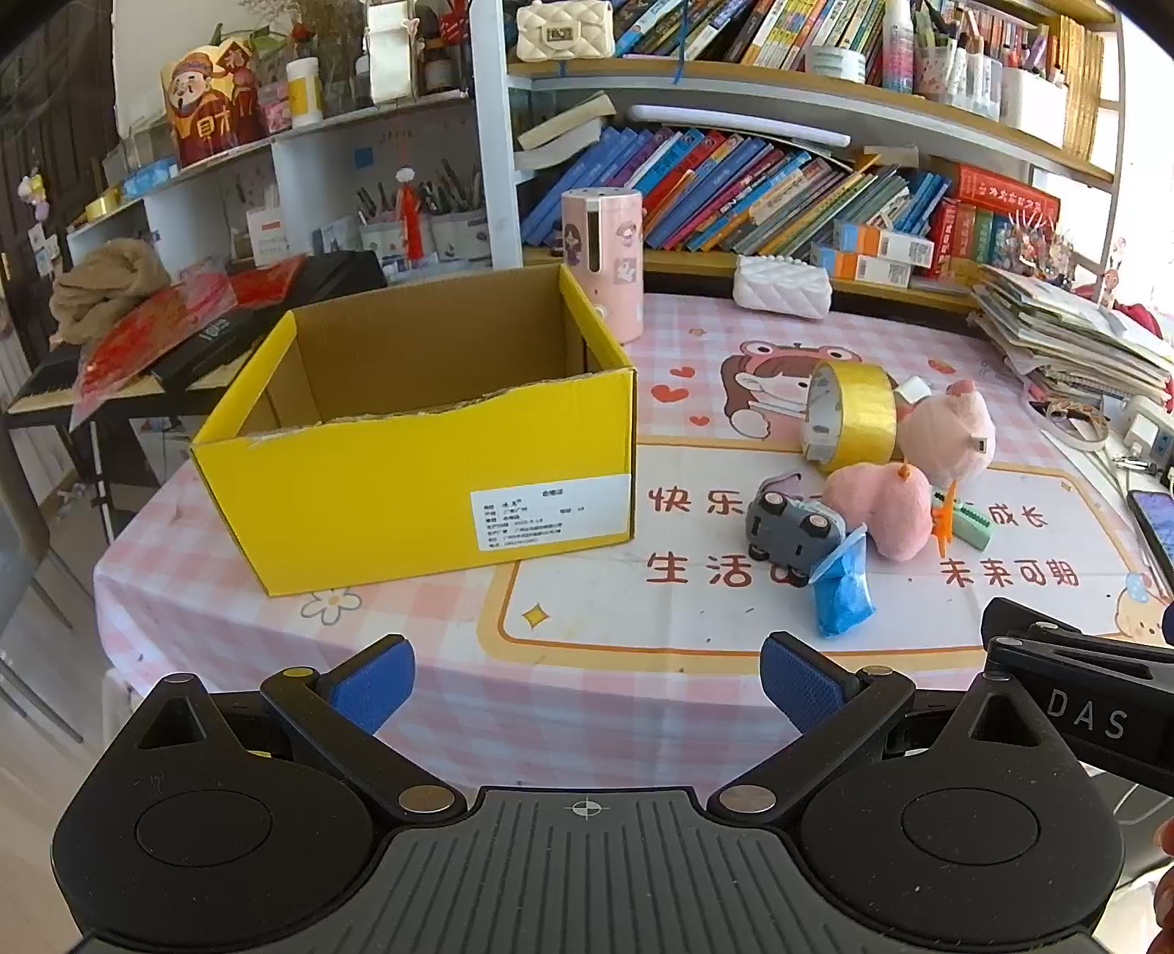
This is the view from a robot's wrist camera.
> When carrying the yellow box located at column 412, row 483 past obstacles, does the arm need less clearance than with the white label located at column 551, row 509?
no
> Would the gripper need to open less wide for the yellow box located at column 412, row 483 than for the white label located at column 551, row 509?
no
